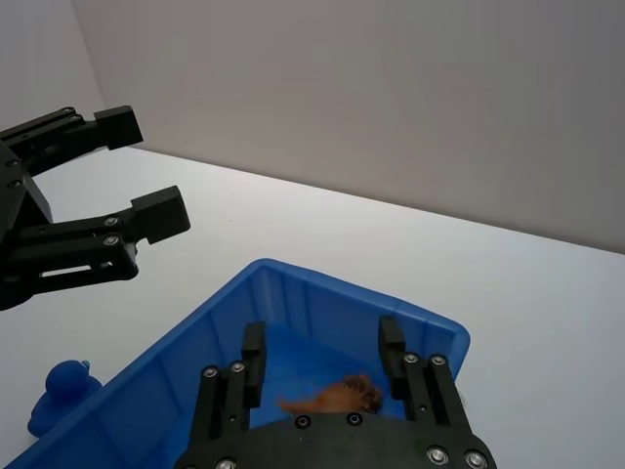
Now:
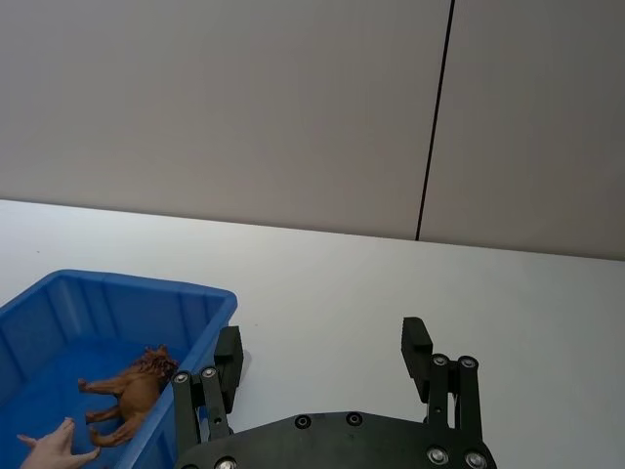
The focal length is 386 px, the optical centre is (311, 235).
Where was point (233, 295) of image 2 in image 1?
[466, 332]
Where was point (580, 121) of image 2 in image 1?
out of view
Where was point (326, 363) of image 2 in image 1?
[573, 441]
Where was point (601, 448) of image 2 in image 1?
out of view
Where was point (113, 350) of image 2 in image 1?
[306, 352]
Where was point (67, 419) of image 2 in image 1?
hidden
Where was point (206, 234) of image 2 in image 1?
[396, 222]
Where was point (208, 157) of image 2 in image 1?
[410, 134]
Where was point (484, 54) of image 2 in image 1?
out of view
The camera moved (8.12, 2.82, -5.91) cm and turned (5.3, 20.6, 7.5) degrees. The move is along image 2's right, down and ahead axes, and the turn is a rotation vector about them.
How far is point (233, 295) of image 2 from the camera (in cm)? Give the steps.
Same point in image 1: (466, 332)
Lens distortion: small
Without the rotation = (466, 332) rotated by (-5.3, -20.6, -7.5) degrees = (334, 351)
Disparity in x = 334 - 233 = 101 px
Pixels from centre = 334 - 311 = 23 px
Depth = (focal length * move right - pixels from centre * move ahead) / disparity = (386 * 8.12 - 23 * (-5.91)) / 101 = (3134.32 - (-135.93)) / 101 = 3270.25 / 101 = 32.4 cm
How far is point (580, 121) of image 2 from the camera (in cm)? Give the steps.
Same point in image 1: out of view, so can't triangulate
Depth by eye: about 44.8 cm
